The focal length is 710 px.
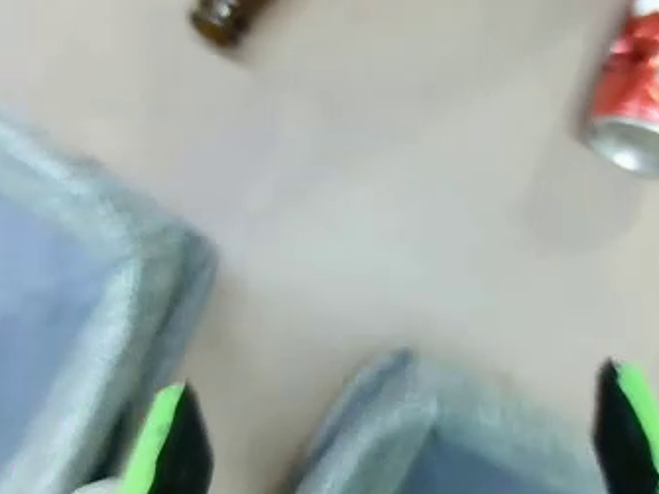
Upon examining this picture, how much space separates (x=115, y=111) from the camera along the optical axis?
0.311 meters

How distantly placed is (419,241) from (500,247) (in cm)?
3.6

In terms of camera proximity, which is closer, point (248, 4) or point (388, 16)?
point (248, 4)

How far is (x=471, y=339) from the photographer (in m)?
0.308

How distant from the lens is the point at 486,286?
0.310 meters

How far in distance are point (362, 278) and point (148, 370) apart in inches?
3.93

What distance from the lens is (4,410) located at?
0.290 m

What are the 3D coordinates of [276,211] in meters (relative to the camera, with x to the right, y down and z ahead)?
(-0.023, -0.015, 0.310)

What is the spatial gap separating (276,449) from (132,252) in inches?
5.46

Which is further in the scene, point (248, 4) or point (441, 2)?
point (441, 2)

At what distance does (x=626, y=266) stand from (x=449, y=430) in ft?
0.370

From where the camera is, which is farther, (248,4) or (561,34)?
(561,34)

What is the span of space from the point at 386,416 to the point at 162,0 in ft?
0.693

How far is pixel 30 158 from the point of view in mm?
196

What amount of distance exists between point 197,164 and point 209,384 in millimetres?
96

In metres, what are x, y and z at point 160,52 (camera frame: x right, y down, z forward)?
(-0.078, -0.088, 0.314)

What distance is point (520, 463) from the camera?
29.5 cm

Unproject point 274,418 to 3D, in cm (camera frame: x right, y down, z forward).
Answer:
(-2.4, 7.4, 30.3)

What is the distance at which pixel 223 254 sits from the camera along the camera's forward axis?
0.308m

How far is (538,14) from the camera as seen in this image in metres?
0.322

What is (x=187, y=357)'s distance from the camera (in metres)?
0.304
